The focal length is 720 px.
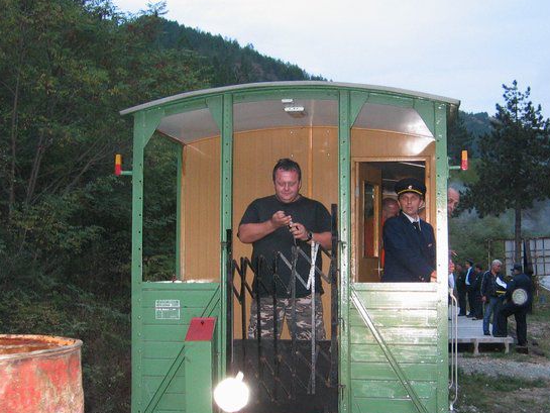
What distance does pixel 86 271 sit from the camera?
14.1 meters

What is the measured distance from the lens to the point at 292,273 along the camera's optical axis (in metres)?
4.96

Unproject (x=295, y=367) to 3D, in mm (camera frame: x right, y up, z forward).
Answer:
(142, -1130, 5008)

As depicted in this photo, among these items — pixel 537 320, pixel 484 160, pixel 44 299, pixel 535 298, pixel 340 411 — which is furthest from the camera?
pixel 484 160

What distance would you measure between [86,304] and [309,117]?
22.7 ft

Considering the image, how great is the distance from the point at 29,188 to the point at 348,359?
942 centimetres

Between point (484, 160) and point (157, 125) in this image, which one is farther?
point (484, 160)

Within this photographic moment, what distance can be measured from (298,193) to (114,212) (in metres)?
9.24

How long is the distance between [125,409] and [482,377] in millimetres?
6073

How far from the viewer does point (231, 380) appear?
4.47m

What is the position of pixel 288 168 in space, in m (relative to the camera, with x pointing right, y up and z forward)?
(0.11, 0.31, 5.79)

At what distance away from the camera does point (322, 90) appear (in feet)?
17.2

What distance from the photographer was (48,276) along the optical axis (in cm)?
1209

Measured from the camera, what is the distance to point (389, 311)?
4947 millimetres

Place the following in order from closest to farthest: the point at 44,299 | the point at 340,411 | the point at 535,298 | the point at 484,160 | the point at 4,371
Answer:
the point at 4,371
the point at 340,411
the point at 44,299
the point at 535,298
the point at 484,160

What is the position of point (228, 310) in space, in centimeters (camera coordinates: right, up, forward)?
(-32, -73, 499)

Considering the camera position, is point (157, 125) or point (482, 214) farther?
point (482, 214)

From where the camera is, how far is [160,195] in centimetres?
1443

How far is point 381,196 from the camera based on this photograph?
7.50 m

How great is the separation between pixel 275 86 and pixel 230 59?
67878mm

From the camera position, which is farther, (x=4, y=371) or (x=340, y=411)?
(x=340, y=411)

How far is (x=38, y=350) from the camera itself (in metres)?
2.35

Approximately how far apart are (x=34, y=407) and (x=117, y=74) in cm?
1291
